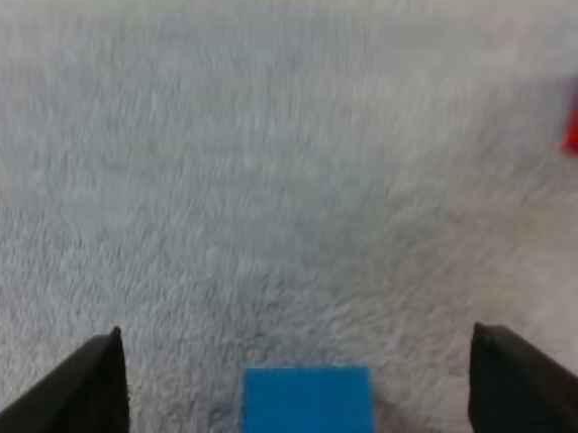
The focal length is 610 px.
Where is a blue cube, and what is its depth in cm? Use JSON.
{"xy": [307, 399], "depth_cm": 18.3}
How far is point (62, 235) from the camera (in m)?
0.26
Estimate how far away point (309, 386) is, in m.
0.18
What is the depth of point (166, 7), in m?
0.30
